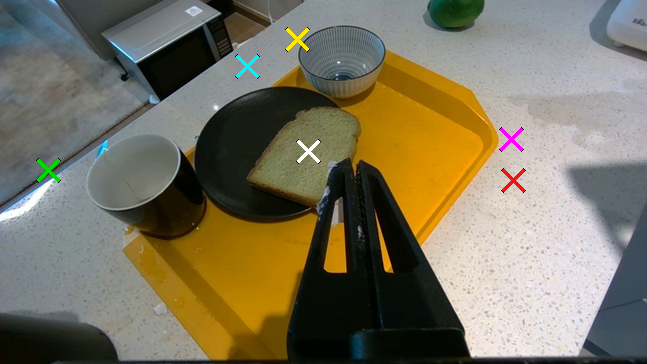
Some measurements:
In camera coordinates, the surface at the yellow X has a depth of 55.0 centimetres.
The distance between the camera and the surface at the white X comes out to 38.2 centimetres.
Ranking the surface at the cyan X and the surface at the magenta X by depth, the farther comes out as the surface at the cyan X.
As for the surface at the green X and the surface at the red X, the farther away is the surface at the green X.
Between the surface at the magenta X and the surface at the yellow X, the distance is 36.6 centimetres.
